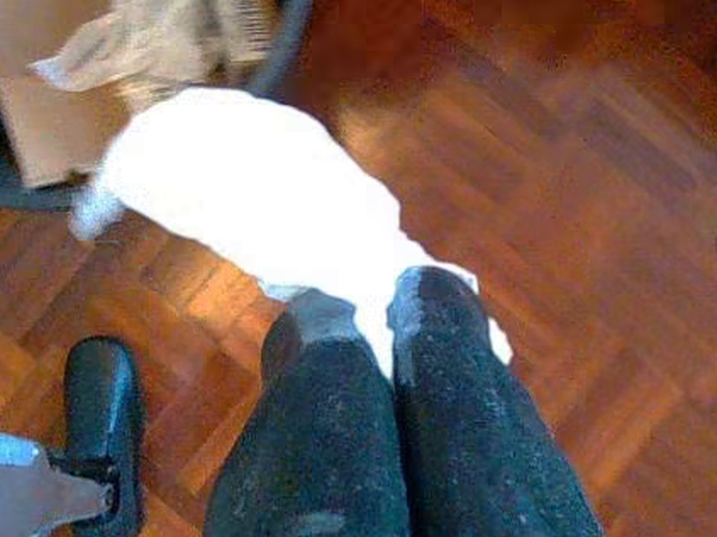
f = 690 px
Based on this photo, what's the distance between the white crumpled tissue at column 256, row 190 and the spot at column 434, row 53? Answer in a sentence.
My estimate is 61.2 centimetres.
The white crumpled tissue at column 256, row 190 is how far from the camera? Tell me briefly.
About 8.5 centimetres.
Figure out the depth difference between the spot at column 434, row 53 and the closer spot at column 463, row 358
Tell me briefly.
Close to 58.9 centimetres.
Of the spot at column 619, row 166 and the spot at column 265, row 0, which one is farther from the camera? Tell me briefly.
the spot at column 619, row 166
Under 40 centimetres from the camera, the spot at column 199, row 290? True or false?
false
